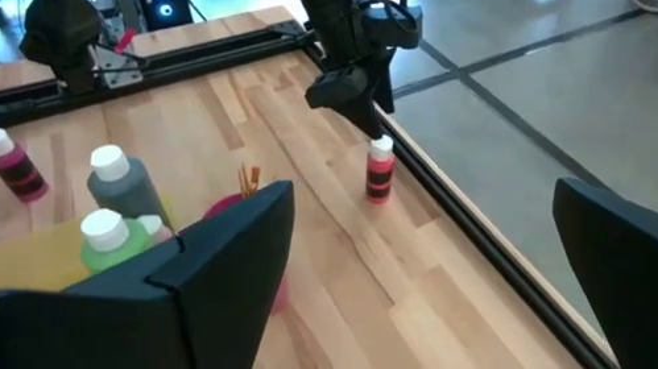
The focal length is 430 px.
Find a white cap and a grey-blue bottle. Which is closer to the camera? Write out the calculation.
White cap: at (104, 229), depth: about 32.8 cm
Grey-blue bottle: at (120, 183), depth: about 39.2 cm
Comparison: 32.8 < 39.2
Closer to the camera: white cap
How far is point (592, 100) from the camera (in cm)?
221.8
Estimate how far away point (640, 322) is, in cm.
7.9
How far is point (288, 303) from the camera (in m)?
0.464
